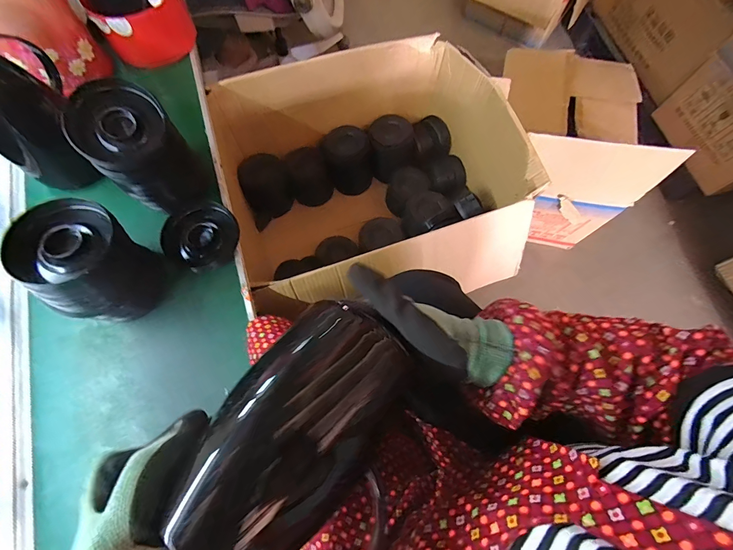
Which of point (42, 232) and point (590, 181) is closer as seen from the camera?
point (42, 232)

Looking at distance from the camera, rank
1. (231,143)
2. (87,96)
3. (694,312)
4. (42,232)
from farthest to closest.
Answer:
(694,312)
(231,143)
(87,96)
(42,232)

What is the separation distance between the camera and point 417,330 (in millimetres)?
280

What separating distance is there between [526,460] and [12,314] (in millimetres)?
740

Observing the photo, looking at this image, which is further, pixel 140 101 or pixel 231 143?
pixel 231 143

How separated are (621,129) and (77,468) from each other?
1.748m

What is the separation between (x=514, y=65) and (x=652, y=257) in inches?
37.58

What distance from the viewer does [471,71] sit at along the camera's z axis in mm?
797

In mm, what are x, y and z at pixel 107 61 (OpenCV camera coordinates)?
(-518, -428, 690)

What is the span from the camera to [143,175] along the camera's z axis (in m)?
0.530

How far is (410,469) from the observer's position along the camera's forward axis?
42.4cm

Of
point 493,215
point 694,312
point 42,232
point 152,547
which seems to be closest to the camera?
point 152,547

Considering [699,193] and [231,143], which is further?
[699,193]

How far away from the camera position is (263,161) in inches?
37.05

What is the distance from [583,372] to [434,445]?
0.220 meters

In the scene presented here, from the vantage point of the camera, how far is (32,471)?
47.8 centimetres

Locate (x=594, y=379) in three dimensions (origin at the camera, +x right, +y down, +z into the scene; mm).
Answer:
(184, 84, 277)

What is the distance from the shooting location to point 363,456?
1.338 ft

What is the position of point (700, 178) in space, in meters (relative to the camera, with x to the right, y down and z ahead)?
(1.291, -0.374, 1.331)

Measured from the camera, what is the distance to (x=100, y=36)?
68.3cm

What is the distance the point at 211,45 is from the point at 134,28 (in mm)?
996

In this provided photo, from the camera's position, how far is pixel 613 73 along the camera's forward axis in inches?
48.64

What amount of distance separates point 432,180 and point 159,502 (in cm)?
92.0
